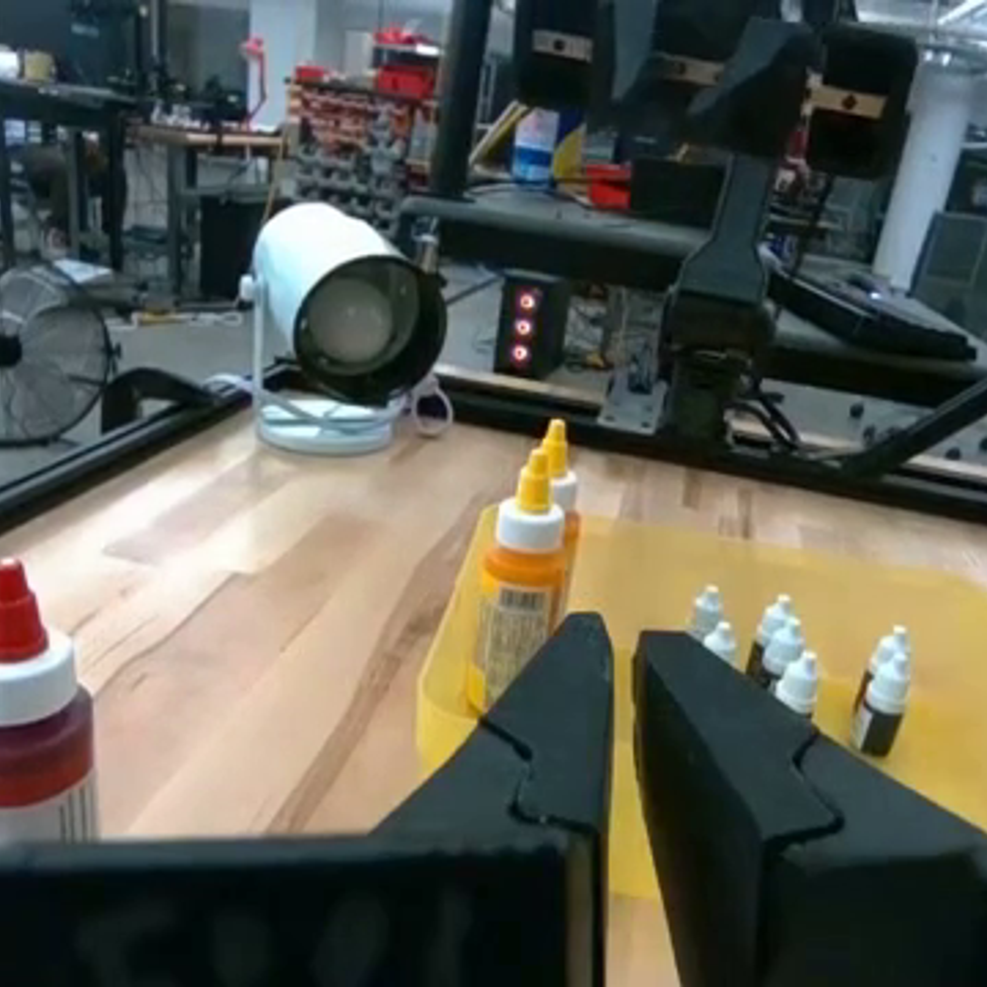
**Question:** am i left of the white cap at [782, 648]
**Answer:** Yes.

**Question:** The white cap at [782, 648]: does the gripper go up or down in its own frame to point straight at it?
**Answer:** Down.

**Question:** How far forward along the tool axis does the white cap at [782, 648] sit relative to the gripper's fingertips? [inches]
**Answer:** 9.8 inches.

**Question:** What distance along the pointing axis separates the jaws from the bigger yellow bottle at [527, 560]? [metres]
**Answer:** 0.222 metres.

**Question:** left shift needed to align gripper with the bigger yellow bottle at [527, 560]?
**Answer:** Yes.

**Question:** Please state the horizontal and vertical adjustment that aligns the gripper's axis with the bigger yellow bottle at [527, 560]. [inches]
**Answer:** Left by 0.8 inches; down by 3.3 inches.

